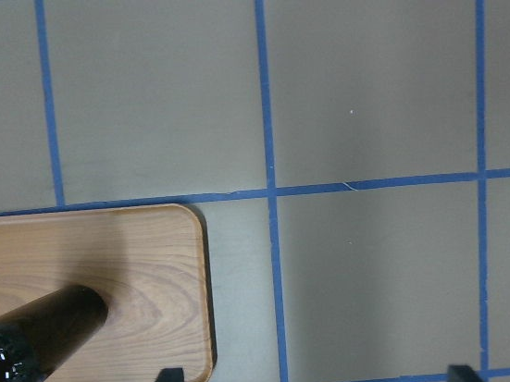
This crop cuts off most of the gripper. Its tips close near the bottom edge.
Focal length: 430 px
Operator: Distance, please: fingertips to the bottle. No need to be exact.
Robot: about 293 millimetres
